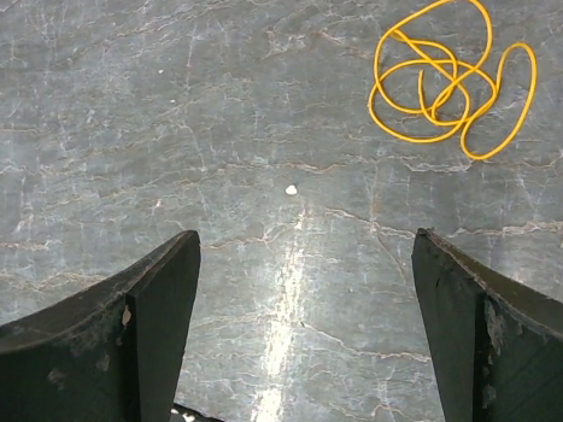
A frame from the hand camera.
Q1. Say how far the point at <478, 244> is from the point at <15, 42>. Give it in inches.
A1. 15.5 inches

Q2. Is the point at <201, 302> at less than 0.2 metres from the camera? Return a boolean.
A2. false

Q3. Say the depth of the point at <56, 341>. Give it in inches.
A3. 2.9 inches

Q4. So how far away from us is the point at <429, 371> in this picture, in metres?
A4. 0.259 metres

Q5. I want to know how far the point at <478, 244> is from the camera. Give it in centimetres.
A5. 25.4 centimetres

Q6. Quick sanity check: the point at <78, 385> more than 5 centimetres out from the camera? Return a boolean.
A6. true

